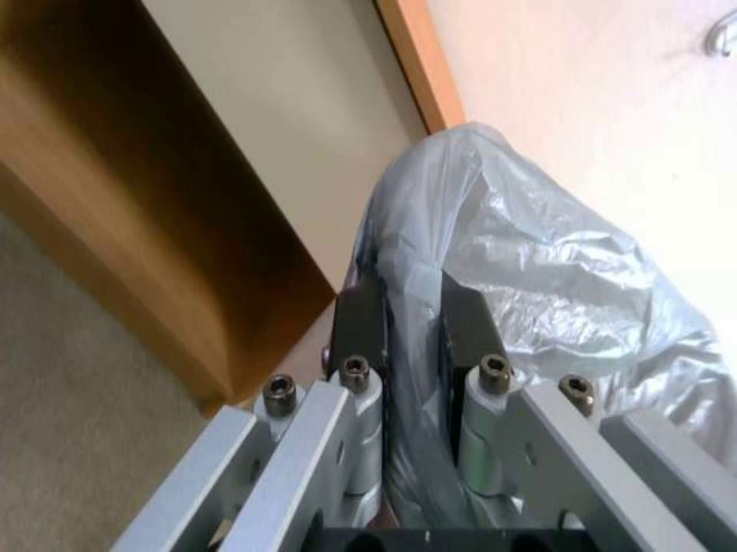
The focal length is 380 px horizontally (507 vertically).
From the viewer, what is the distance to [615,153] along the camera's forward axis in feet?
2.174

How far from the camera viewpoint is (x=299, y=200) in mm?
339

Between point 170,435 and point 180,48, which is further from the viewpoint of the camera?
point 170,435

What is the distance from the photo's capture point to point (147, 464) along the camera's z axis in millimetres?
443

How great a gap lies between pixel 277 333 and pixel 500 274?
0.449 metres

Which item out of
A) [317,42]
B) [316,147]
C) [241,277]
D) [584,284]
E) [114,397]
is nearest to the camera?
[584,284]

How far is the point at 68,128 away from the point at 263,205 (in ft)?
1.011

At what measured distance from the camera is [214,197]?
57.5 centimetres

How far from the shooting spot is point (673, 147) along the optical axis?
0.650 metres

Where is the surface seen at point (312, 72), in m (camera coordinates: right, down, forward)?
(-0.042, -0.116, 0.282)

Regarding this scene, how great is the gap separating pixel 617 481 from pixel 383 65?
26.0cm

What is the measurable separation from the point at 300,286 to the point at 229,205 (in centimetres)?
15.3

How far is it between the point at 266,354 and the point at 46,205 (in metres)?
0.276

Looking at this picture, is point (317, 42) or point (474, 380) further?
point (317, 42)

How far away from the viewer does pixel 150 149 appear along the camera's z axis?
1.608 ft

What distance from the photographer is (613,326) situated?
14.8 cm

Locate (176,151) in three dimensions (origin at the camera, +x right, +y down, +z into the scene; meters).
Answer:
(-0.273, -0.132, 0.529)

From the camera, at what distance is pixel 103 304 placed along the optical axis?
43.9cm

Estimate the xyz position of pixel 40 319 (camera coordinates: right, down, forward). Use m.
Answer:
(-0.344, 0.036, 0.387)

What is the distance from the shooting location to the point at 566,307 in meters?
0.143

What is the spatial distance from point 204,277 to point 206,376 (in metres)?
0.102

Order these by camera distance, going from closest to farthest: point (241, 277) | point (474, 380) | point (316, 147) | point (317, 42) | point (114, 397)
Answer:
1. point (474, 380)
2. point (317, 42)
3. point (316, 147)
4. point (114, 397)
5. point (241, 277)

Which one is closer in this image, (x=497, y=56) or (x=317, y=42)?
(x=317, y=42)
